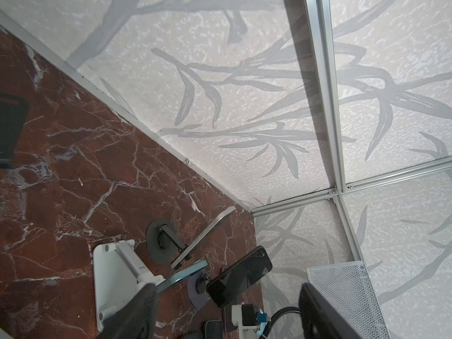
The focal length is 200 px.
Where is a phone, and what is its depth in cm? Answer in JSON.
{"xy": [253, 267], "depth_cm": 44.1}
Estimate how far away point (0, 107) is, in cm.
19.2
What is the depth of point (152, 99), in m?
0.435
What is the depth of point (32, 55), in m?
0.294
